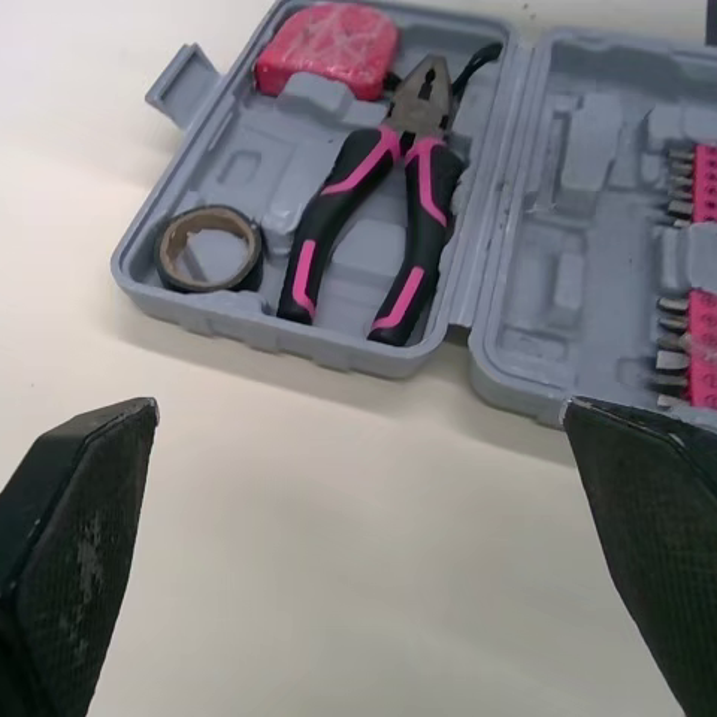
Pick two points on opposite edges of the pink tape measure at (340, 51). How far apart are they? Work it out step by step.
Real size ≈ 6.0 cm
Opposite edges: (266, 47), (394, 54)
Size in pixels = √((394 - 266)² + (54 - 47)²) = 128 px
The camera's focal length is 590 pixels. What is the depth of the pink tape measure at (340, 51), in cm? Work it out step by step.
Distance = focal length · real size / size in pixels = 590 · 6.0 / 128 = 27.7 cm
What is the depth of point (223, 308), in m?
0.197
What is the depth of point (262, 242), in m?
0.219
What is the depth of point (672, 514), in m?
0.071
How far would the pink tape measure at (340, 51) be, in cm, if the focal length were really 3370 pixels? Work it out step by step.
Distance = focal length · real size / size in pixels = 3370 · 6.0 / 128 = 158.0 cm
